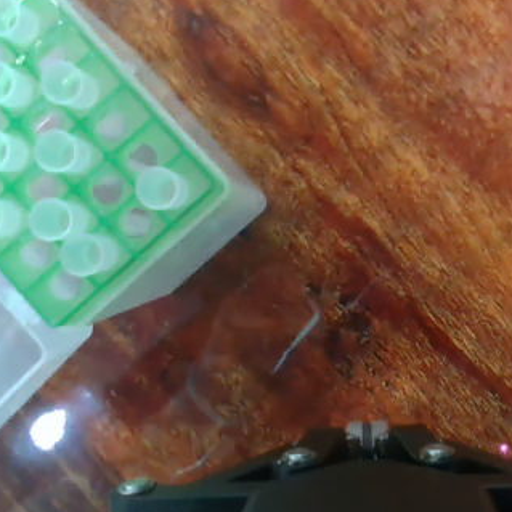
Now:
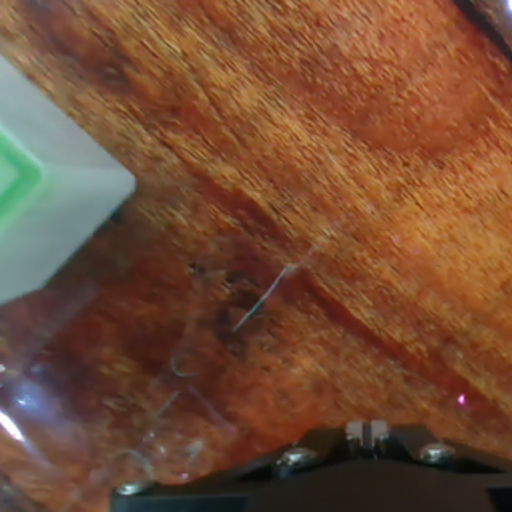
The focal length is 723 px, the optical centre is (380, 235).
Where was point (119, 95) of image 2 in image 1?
[259, 121]
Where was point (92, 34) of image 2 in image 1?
[241, 63]
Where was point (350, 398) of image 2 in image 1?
[448, 426]
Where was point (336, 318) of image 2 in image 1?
[439, 347]
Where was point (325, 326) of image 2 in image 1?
[428, 354]
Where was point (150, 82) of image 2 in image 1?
[288, 111]
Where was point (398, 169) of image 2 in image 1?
[510, 211]
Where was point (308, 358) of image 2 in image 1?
[410, 383]
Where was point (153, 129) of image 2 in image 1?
[286, 155]
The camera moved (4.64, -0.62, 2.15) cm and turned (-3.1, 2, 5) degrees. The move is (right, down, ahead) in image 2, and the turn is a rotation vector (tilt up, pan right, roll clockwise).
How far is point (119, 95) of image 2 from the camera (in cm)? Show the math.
In image 1: (259, 121)
Lens distortion: small
Without the rotation = (259, 121) rotated by (3.1, -2, -5) degrees = (220, 92)
Shift in x = 220 − 119 = 101 px
Pixels from centre = 220 − 380 = -160 px
Depth = (focal length × move right − pixels from centre × move ahead) ÷ shift = (723 × 4.64 − (-160) × 2.15) ÷ 101 = (3354.72 − (-344)) ÷ 101 = 3698.72 ÷ 101 = 36.6 cm
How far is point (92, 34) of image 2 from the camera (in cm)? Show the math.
In image 1: (241, 63)
Lens distortion: small
Without the rotation = (241, 63) rotated by (3.1, -2, -5) degrees = (196, 34)
Shift in x = 196 − 92 = 104 px
Pixels from centre = 196 − 380 = -184 px
Depth = (focal length × move right − pixels from centre × move ahead) ÷ shift = (723 × 4.64 − (-184) × 2.15) ÷ 104 = (3354.72 − (-395.6)) ÷ 104 = 3750.32 ÷ 104 = 36.1 cm
